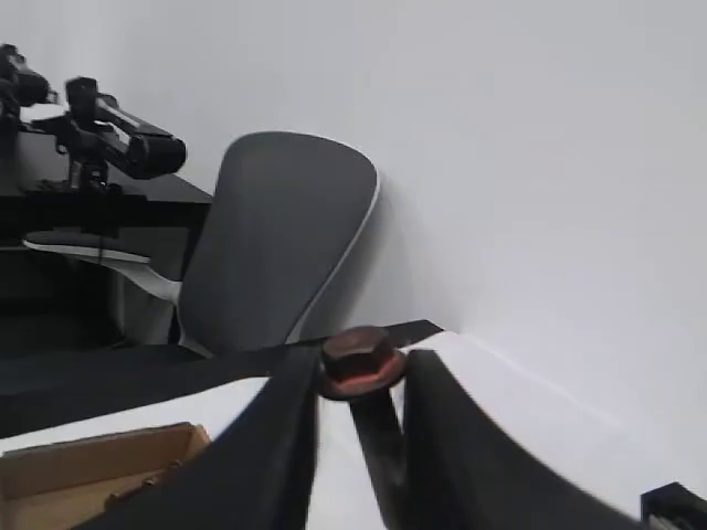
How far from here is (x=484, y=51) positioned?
87.3 centimetres

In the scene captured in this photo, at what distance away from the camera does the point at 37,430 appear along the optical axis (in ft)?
1.64

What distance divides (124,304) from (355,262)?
1242 millimetres

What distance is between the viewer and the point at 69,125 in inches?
49.39

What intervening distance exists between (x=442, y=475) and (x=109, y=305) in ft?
7.40

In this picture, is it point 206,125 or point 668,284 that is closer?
point 668,284

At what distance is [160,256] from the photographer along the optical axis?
56.58 inches

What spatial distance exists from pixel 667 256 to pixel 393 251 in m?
0.46

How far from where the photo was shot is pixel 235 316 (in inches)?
44.90

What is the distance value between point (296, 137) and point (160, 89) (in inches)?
27.95

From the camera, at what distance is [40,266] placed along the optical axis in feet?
8.00

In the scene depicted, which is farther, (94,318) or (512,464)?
(94,318)

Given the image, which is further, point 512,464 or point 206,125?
point 206,125

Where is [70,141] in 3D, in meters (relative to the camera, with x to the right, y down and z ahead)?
(-0.647, -0.226, 1.253)

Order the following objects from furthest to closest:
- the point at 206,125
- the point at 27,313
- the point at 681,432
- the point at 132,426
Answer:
the point at 27,313, the point at 206,125, the point at 681,432, the point at 132,426

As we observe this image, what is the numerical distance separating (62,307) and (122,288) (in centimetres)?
35.2

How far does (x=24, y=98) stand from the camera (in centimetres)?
179.1

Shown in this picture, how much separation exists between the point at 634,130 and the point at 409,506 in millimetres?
739

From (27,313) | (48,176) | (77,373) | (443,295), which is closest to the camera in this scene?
(443,295)

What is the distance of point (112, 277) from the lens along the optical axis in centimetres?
208.4

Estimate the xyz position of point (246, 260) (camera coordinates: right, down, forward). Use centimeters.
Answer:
(-22.7, 4.0, 115.1)

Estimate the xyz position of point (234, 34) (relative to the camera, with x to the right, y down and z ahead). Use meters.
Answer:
(-0.302, -0.523, 1.387)

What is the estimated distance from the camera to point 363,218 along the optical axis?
0.96m
